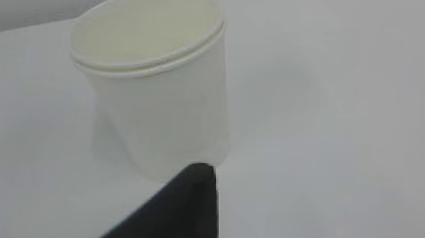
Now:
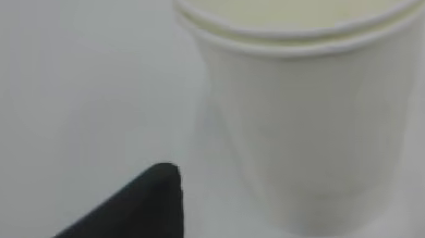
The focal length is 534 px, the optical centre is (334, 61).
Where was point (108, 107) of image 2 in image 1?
[30, 128]
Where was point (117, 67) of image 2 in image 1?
[31, 101]
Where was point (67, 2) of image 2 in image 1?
out of view
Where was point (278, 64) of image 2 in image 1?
[135, 79]
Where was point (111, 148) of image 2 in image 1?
[39, 153]
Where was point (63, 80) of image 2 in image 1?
out of view
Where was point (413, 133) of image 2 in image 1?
[243, 112]
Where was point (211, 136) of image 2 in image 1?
[109, 135]
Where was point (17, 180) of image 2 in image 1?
out of view
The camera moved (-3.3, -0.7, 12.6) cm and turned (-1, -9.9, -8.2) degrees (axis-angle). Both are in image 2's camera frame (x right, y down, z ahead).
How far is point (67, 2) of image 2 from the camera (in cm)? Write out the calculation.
In image 1: out of view, so can't triangulate
Depth ≈ 30.0 cm
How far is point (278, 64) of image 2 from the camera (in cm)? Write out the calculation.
In image 1: (135, 79)
Lens distortion: small
Without the rotation = (135, 79) rotated by (1, 9.9, 8.2) degrees = (235, 48)
Disparity in x = 235 - 278 = -43 px
Pixels from centre = 235 - 334 = -99 px
Depth = (focal length × move right - pixels from centre × move ahead) / disparity = (534 × (-3.3) - (-99) × 12.6) / (-43) = (-1762.2 - (-1247.4)) / (-43) = -514.8 / (-43) = 12.0 cm
